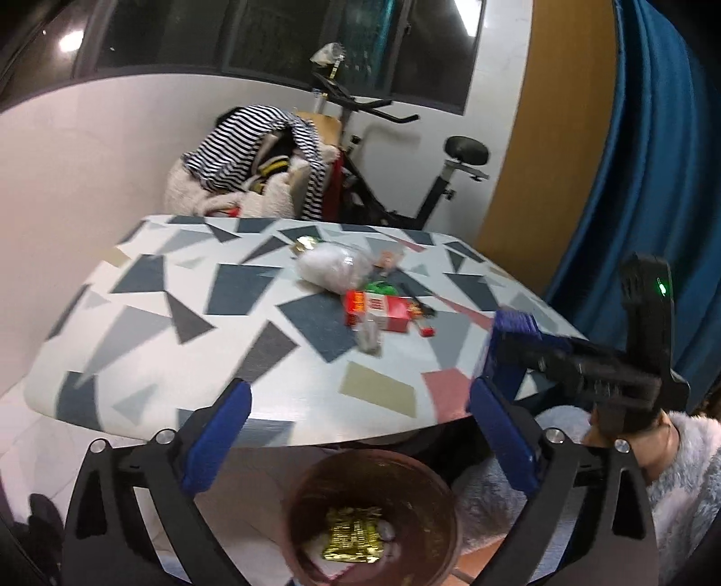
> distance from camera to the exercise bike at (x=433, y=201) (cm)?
112 cm
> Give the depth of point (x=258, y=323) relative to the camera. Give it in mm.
345 mm
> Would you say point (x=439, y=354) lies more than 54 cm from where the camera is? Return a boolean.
false
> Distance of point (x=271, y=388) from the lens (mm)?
267 mm
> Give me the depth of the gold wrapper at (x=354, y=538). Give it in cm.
40 cm
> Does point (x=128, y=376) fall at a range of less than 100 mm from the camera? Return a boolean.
false
